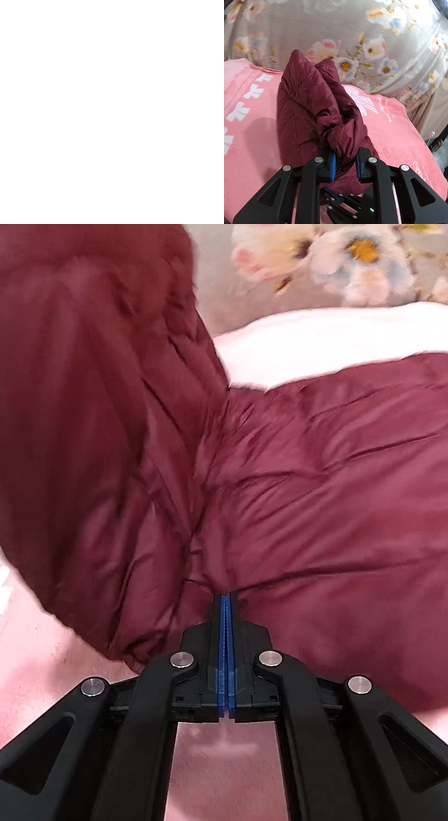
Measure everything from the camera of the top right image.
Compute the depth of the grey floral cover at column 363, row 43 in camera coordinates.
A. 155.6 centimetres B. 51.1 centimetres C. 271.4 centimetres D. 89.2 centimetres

B. 51.1 centimetres

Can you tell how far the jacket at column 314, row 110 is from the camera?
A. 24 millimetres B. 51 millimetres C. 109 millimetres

C. 109 millimetres

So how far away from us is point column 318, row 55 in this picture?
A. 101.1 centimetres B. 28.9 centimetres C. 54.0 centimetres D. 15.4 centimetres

C. 54.0 centimetres

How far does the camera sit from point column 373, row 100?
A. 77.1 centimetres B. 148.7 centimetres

A. 77.1 centimetres

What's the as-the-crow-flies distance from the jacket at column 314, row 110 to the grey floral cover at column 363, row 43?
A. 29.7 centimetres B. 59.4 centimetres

B. 59.4 centimetres

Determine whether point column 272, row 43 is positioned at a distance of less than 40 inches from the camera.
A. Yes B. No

A. Yes

